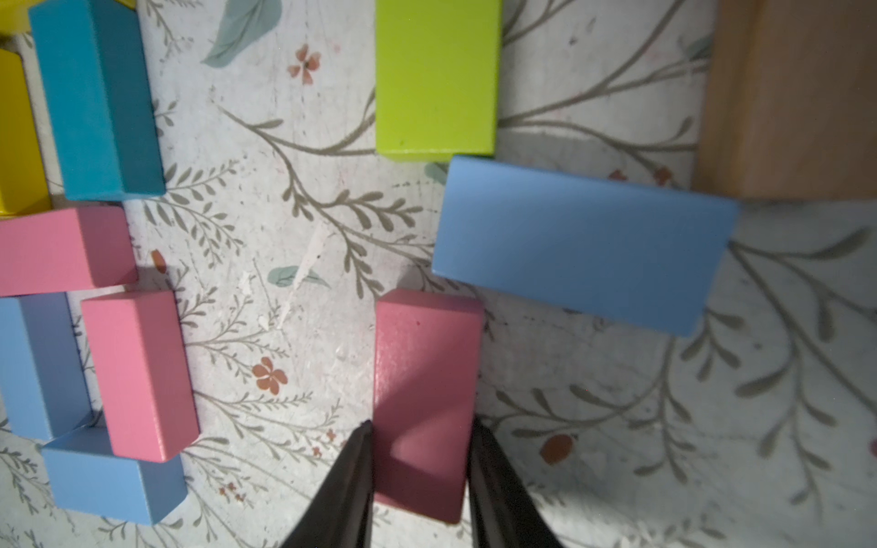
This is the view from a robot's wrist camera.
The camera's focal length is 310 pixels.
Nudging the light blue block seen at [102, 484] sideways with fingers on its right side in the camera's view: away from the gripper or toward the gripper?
away from the gripper
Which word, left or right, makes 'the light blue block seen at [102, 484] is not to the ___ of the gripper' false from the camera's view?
left
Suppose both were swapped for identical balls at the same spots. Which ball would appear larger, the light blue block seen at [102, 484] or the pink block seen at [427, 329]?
the pink block
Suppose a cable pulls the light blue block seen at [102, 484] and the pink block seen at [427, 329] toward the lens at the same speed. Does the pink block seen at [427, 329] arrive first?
yes
